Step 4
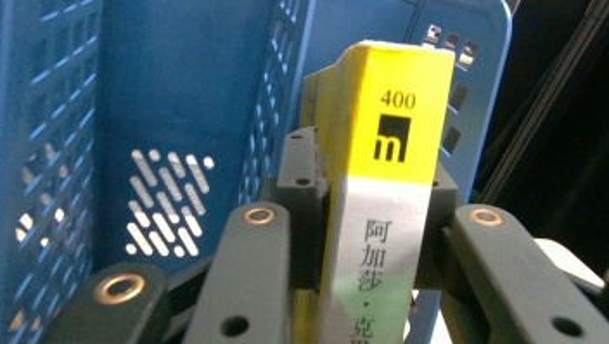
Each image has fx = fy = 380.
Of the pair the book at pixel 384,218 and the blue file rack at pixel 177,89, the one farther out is the blue file rack.
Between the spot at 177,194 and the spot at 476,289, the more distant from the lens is the spot at 177,194.
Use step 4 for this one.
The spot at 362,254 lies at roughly 8 centimetres from the camera.
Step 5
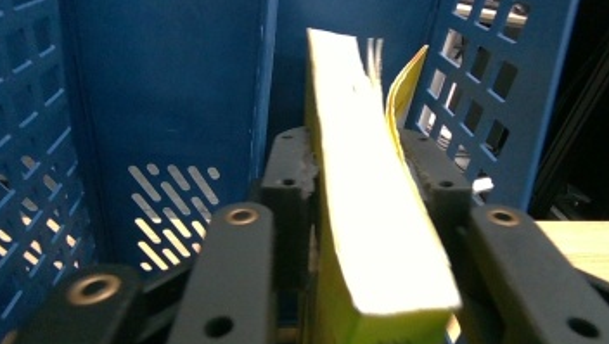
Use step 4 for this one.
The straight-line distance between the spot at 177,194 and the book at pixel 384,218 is 20 centimetres.
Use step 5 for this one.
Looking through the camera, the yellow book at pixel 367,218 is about 7 centimetres away.
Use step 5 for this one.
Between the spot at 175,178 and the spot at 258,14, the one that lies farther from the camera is the spot at 175,178.
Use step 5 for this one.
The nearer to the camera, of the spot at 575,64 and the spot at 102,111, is the spot at 102,111.
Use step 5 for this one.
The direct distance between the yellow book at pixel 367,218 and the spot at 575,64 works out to 160 centimetres.
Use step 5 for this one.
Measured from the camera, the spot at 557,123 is 139 centimetres away.
